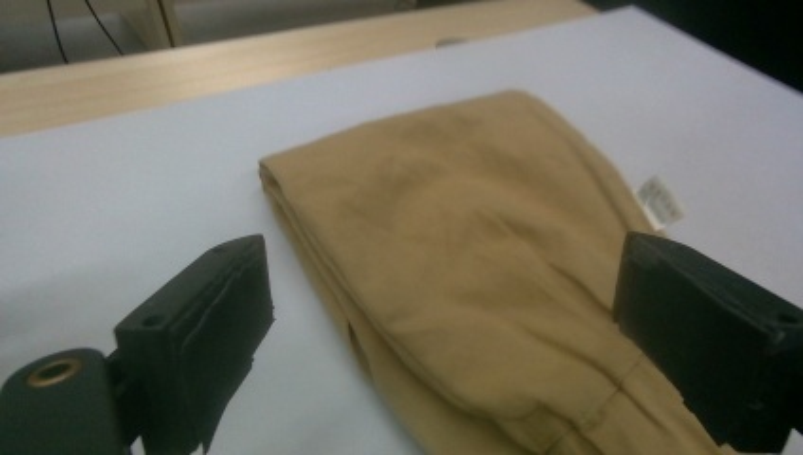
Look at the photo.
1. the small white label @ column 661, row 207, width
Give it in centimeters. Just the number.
1.5
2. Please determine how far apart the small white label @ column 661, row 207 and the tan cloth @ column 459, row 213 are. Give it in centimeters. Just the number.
10.5
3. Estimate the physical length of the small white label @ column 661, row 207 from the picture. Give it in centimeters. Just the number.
2.3
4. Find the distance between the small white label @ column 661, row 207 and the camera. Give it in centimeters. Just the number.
20.7
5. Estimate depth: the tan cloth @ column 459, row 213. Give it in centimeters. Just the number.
19.7
